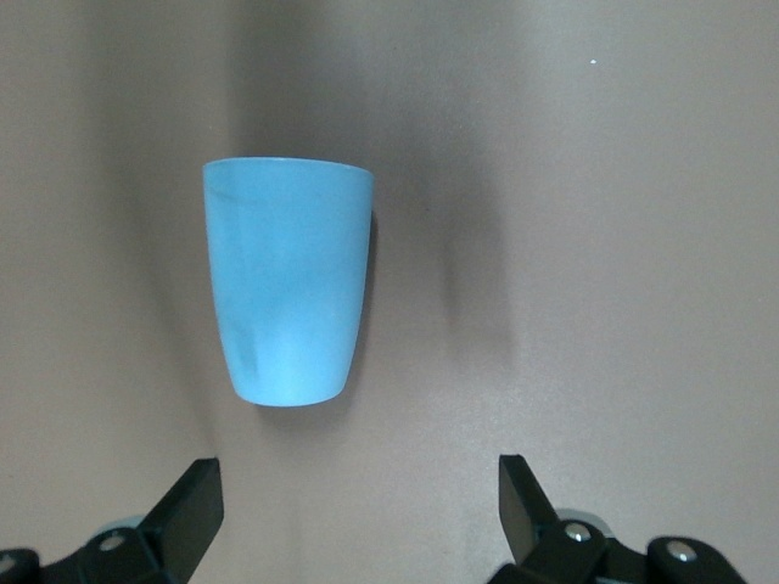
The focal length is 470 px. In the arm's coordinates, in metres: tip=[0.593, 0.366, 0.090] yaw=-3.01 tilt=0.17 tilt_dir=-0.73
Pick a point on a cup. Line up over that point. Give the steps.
Cup: at (287, 291)
Going straight down, the gripper lands at: (390, 406)
Error right in the picture ≈ -0.035 m
Error up in the picture ≈ 0.062 m
Picture right, in the arm's axes = (cos(yaw), sin(yaw)) = (cos(-3.01), sin(-3.01)) = (-0.991, -0.131)
Picture up, in the arm's axes = (-sin(yaw), cos(yaw)) = (0.131, -0.991)
Move = error right · picture right + error up · picture up = -0.035 · (-0.991, -0.131) + 0.062 · (0.131, -0.991) = (0.043, -0.057) m
Goal = tip + move = (0.593, 0.366) + (0.043, -0.057) = (0.636, 0.309) m
Distance to move = √(0.043² + (-0.057)²) = 0.071 m
Lined up before the move (within 0.02 m)? 0.071 ≥ 0.02, so no
